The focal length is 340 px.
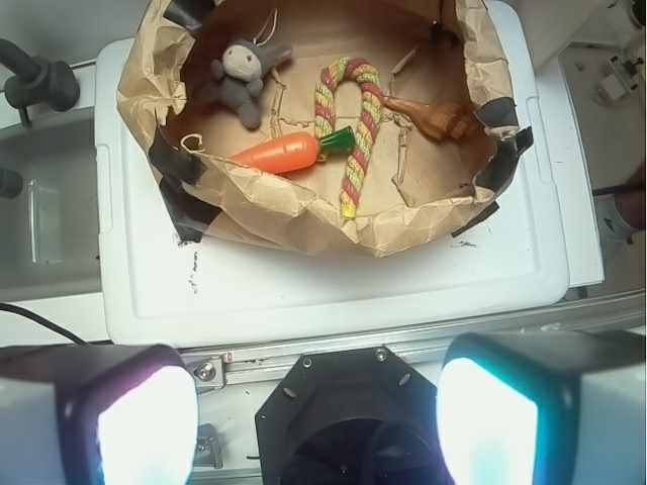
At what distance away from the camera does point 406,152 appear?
0.30 meters

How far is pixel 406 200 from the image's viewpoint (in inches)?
11.53

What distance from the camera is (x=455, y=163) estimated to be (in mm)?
291

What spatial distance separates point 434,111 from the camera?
0.28m

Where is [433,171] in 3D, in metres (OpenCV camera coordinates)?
(0.112, -0.068, 0.293)

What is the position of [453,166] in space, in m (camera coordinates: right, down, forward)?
(0.129, -0.072, 0.291)

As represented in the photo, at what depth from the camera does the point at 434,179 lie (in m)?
0.29

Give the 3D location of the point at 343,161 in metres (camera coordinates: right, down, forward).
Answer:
(0.032, -0.077, 0.299)

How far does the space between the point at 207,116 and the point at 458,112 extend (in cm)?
22.1

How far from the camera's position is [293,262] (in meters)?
0.31

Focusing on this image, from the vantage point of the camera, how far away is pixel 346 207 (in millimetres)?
289

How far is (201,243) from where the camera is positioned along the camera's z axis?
1.014 ft

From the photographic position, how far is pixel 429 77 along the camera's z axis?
294 mm
